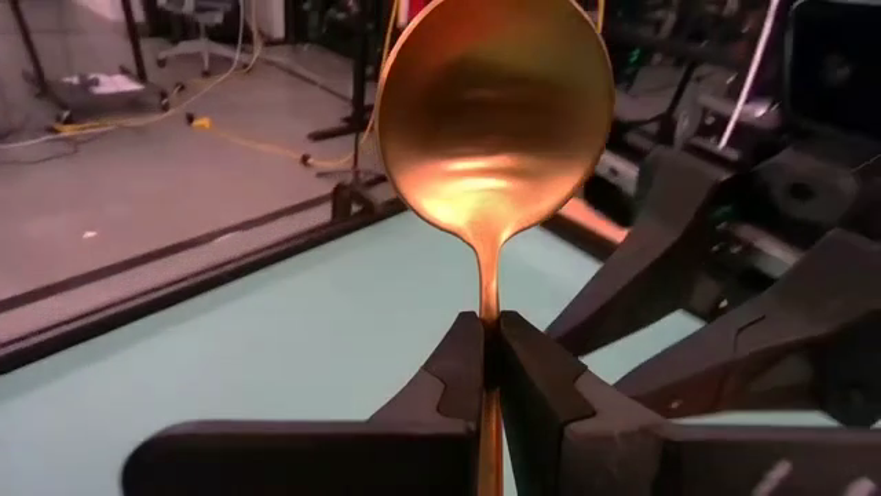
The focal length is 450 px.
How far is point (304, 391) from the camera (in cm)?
37.0
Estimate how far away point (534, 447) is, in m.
0.071
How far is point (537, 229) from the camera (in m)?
0.636
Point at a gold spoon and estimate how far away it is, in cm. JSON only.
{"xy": [497, 95], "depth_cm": 10.9}
